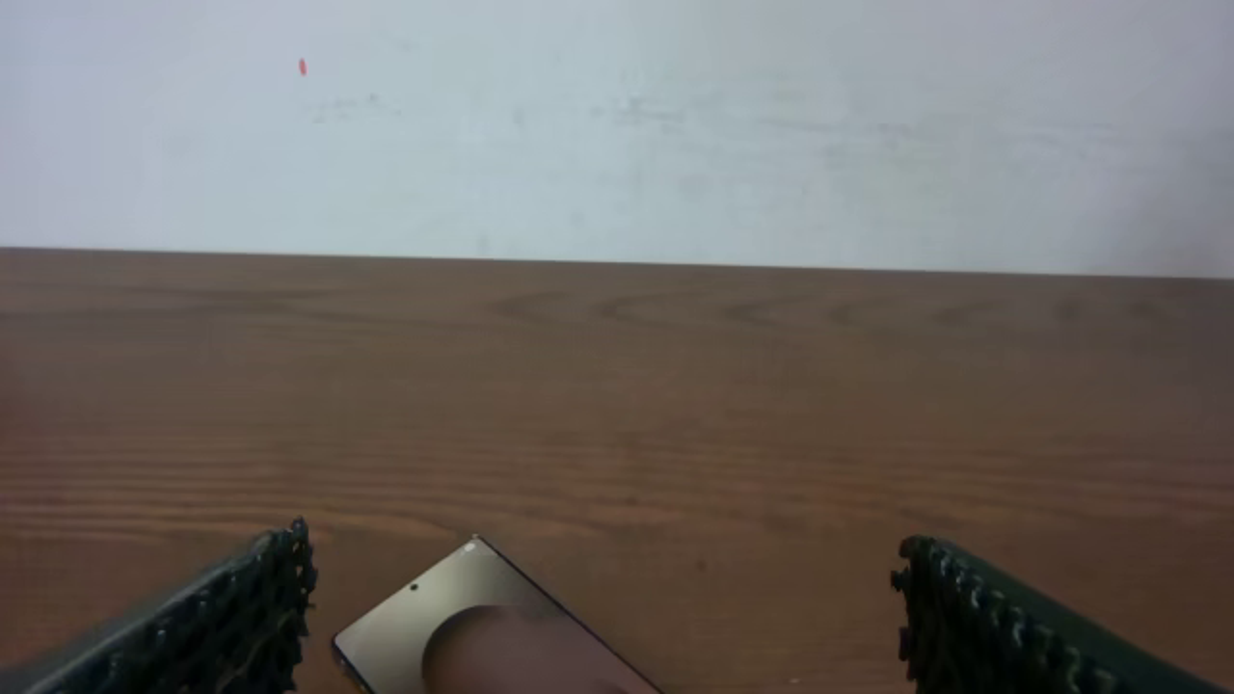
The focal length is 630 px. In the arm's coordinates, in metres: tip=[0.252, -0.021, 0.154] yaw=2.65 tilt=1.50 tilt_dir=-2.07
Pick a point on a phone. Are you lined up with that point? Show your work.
Phone: pixel (469, 635)
Going straight down, the gripper lands: below the picture
Error right in the picture ≈ -0.050 m
Error up in the picture ≈ 0.095 m
Picture right, in the arm's axes = (cos(yaw), sin(yaw)) = (cos(2.65), sin(2.65)) = (-0.882, 0.472)
Picture up, in the arm's axes = (-sin(yaw), cos(yaw)) = (-0.472, -0.882)
Move = error right × picture right + error up × picture up = -0.050 × (-0.882, 0.472) + 0.095 × (-0.472, -0.882) = (-0.001, -0.107) m
Target = tip + move = (0.252, -0.021) + (-0.001, -0.107) = (0.251, -0.128) m
Distance to move = √((-0.001)² + (-0.107)²) = 0.107 m
Lined up (within 0.02 m)? 0.107 ≥ 0.02, so no
